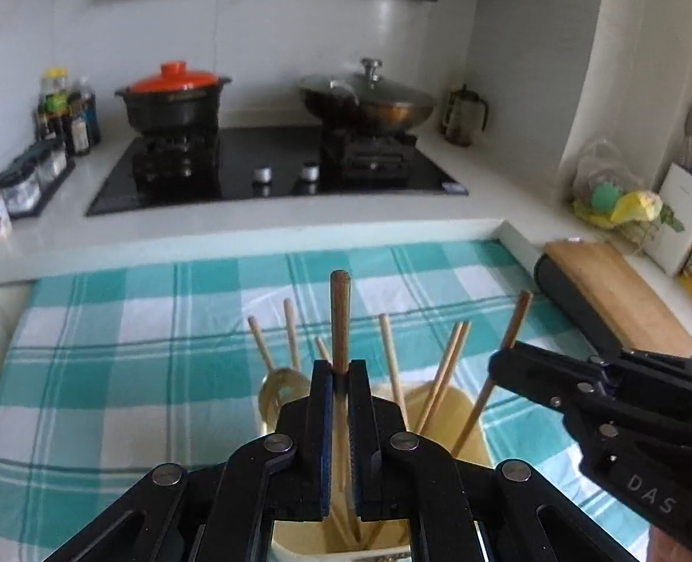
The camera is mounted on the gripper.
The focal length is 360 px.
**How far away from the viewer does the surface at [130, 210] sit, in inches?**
20.9 in or so.

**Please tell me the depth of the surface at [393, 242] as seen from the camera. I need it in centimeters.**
Maybe 61.7 cm.

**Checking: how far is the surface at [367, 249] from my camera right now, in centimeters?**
Its depth is about 60.3 cm.

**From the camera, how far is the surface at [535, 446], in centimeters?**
Roughly 35.9 cm from the viewpoint.

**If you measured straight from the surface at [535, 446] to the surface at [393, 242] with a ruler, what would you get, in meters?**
About 0.398 m.

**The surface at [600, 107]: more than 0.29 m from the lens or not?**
Yep.

